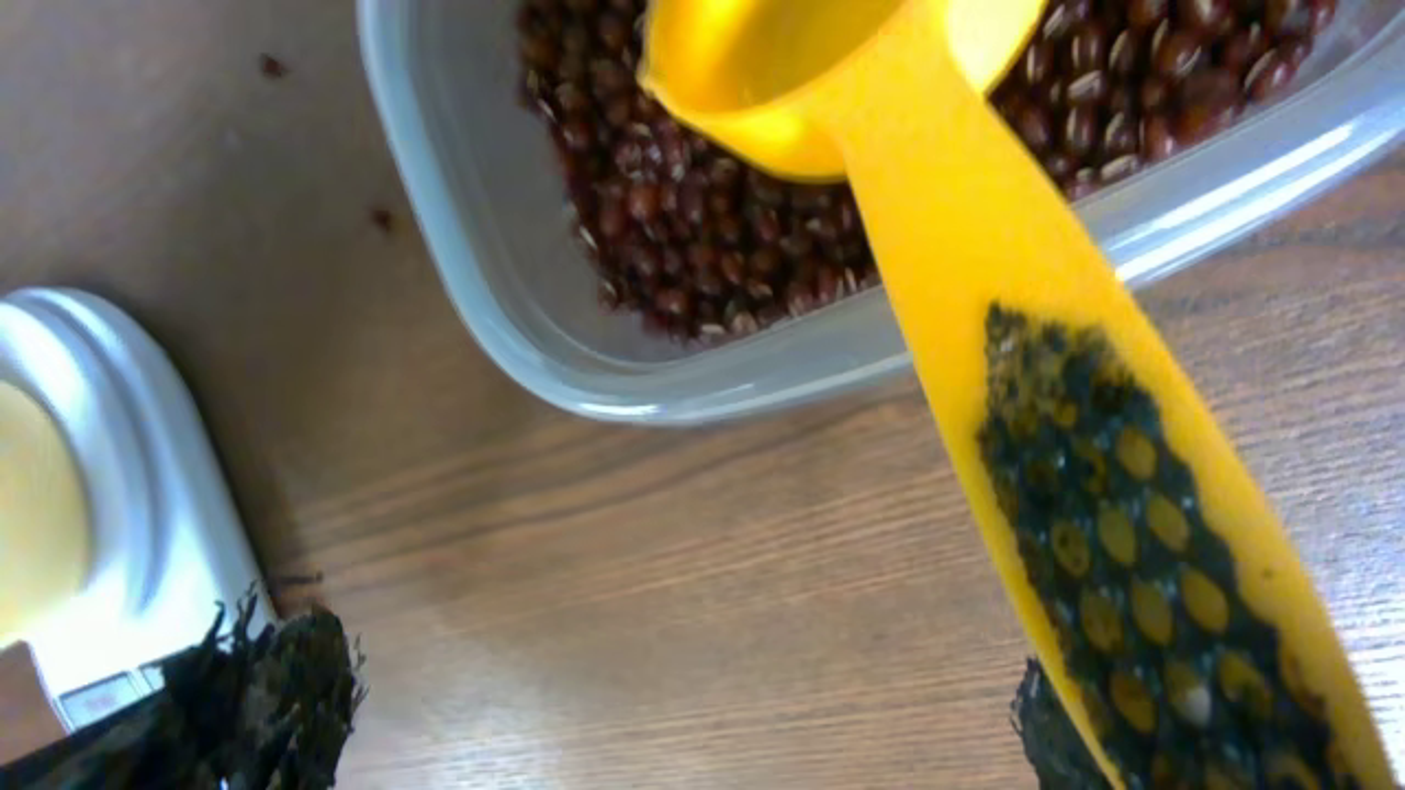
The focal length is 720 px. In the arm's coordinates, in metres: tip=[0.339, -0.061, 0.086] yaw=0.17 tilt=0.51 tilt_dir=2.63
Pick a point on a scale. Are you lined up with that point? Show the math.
Scale: pixel (80, 358)
Spot straight below the gripper: (847, 491)
Error right in the picture ≈ -0.274 m
Error up in the picture ≈ 0.027 m
Picture right, in the arm's axes = (cos(yaw), sin(yaw)) = (cos(0.17), sin(0.17)) = (0.986, 0.169)
Picture up, in the arm's axes = (-sin(yaw), cos(yaw)) = (-0.169, 0.986)
Move = error right · picture right + error up · picture up = -0.274 · (0.986, 0.169) + 0.027 · (-0.169, 0.986) = (-0.275, -0.020) m
Target = tip + move = (0.339, -0.061) + (-0.275, -0.020) = (0.064, -0.081) m
Distance to move = √((-0.275)² + (-0.020)²) = 0.276 m
Lined up (within 0.02 m)? 0.276 ≥ 0.02, so no
